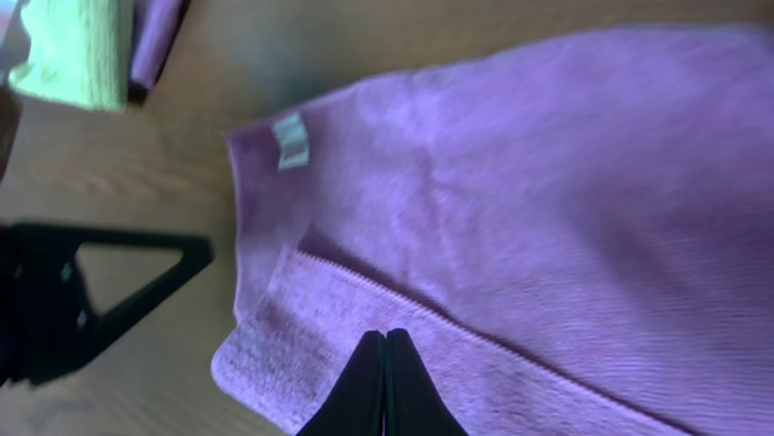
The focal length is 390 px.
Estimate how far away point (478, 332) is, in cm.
18.8
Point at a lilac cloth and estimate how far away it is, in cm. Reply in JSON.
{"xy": [149, 55], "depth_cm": 37.7}
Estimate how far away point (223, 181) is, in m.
0.306
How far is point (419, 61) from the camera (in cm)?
24.3
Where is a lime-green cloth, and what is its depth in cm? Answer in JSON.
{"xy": [74, 73], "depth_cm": 37.1}
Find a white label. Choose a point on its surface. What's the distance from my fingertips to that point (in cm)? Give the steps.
Where the fingertips would meet: pixel (382, 360), depth ~ 9.5 cm
White label: pixel (288, 128), depth ~ 27.2 cm
Forward = object depth - fingertip depth = 27.2 - 9.5 = 17.7 cm
Right of the fingertips ~ -6.5 cm
Down from the fingertips ~ -9.5 cm
Total distance = sqrt(forward**2 + right**2 + down**2) = sqrt(17.7**2 + (-6.5)**2 + (-9.5)**2) = 21.1 cm
